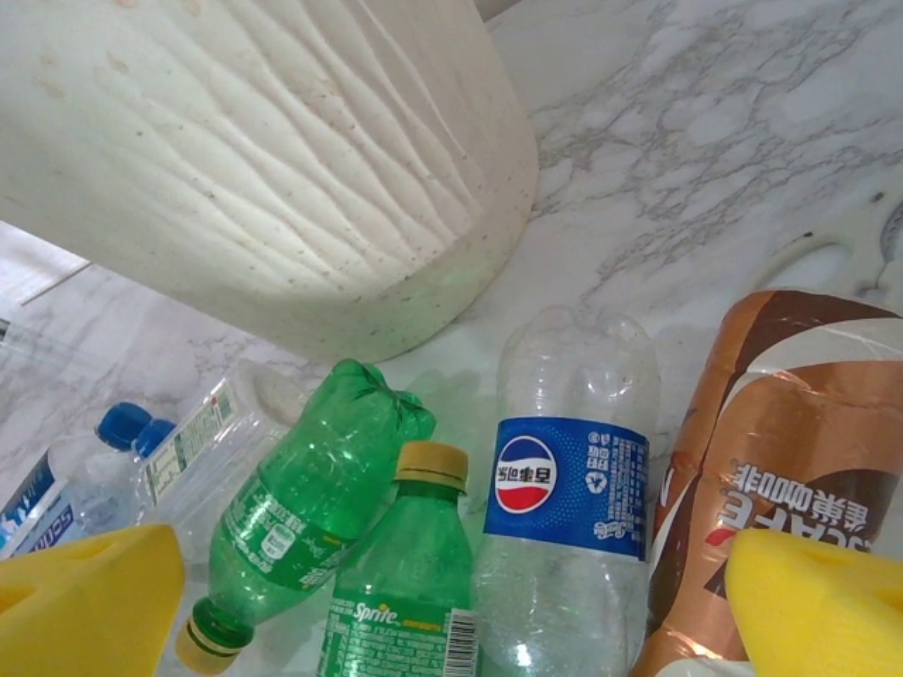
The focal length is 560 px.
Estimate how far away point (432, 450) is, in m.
0.231
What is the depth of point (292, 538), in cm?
23.9
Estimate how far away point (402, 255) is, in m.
0.261
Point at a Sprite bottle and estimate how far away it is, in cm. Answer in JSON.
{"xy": [312, 497], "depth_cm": 24.2}
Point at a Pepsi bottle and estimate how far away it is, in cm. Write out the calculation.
Position in the image: (559, 570)
Edges: (491, 488), (644, 498)
Apparent span = sqrt((644 - 491)^2 + (498 - 488)^2) = 153 px
Physical span ≈ 5.2 cm
Depth = focal length * physical span / apparent span = 560 * 5.2 / 153 = 19.0 cm
